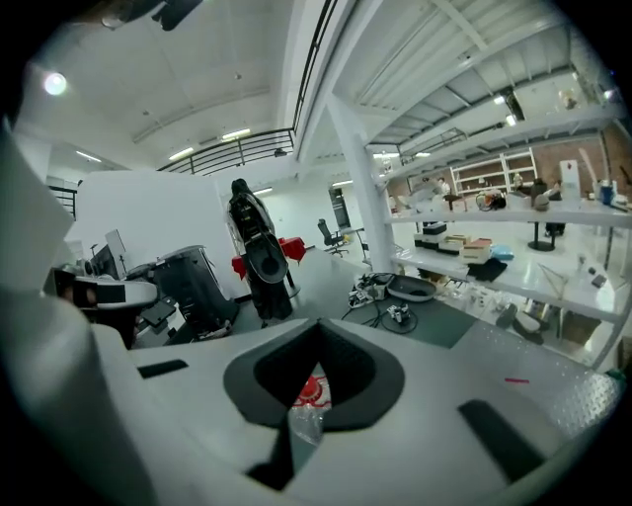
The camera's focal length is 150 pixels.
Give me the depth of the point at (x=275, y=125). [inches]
Approximately 213.0 inches.
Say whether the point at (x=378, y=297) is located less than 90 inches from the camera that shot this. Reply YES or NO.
YES.
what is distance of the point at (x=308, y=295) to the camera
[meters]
It's about 1.957 meters away.
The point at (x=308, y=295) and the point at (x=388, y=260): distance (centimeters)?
111.2 centimeters or so.
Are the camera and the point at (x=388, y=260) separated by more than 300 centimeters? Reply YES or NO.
NO.
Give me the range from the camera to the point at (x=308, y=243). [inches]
Its depth is about 204.9 inches.
